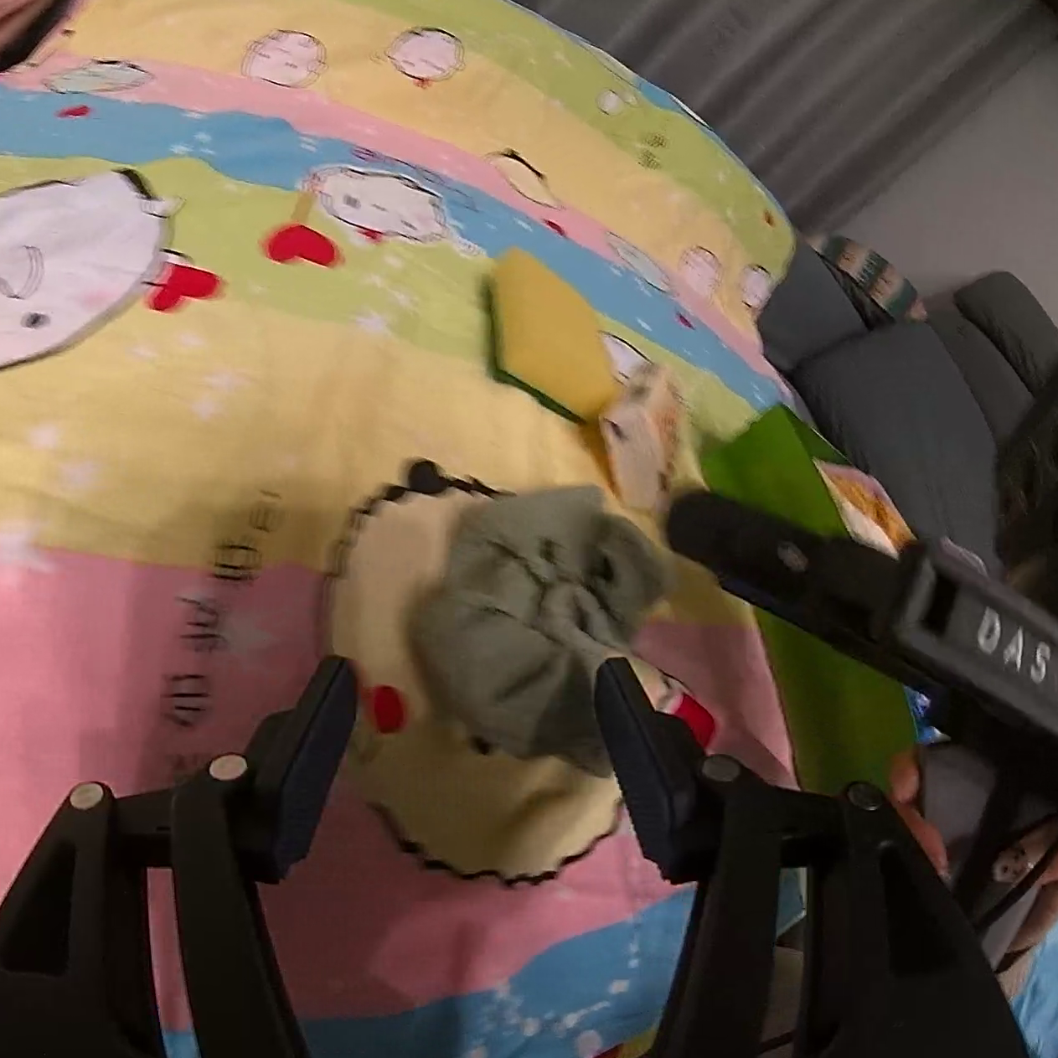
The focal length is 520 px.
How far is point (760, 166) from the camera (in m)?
0.905
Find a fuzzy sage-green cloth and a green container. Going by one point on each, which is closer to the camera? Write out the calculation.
Fuzzy sage-green cloth: at (549, 585), depth ≈ 15.9 cm
Green container: at (847, 714), depth ≈ 20.7 cm
Compare the depths: 15.9 < 20.7
Closer: fuzzy sage-green cloth
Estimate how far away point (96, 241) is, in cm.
15.3
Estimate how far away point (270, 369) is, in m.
0.178
